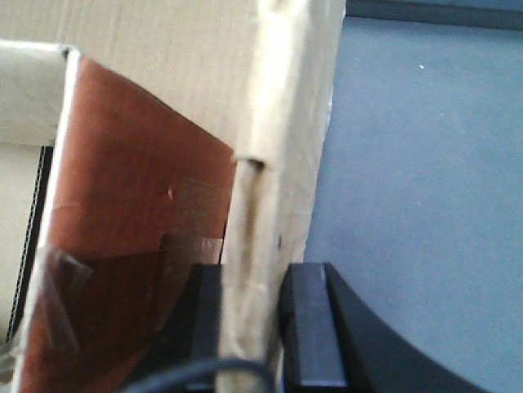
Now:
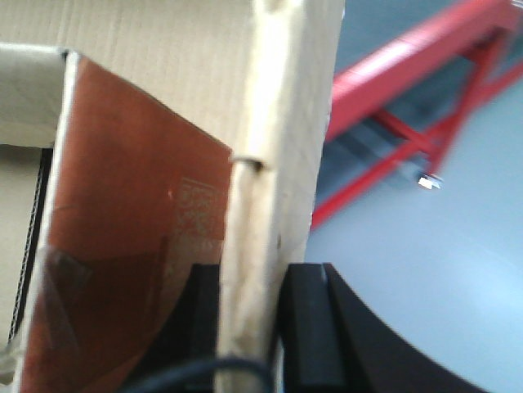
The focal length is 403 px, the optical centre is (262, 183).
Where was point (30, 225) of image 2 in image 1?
[29, 222]
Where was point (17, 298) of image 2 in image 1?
[16, 296]
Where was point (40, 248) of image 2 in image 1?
moved
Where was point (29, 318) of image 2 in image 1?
moved
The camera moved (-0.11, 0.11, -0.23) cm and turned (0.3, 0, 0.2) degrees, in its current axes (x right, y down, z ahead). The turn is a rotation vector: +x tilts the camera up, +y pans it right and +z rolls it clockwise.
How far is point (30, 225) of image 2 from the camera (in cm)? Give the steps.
In image 1: (29, 222)
Lens distortion: small
With the camera's turn undone = (29, 222) rotated by (-0.3, 0, -0.2) degrees = (29, 225)
Shift in x = 29 - 30 = -1 px, too small to triangulate
Estimated depth: about 26.1 cm
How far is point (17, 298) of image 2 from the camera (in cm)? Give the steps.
In image 1: (16, 296)
Lens distortion: small
With the camera's turn undone = (16, 296) rotated by (-0.3, 0, -0.2) degrees = (16, 299)
Shift in x = 16 - 17 = -1 px, too small to triangulate
Estimated depth: about 25.2 cm
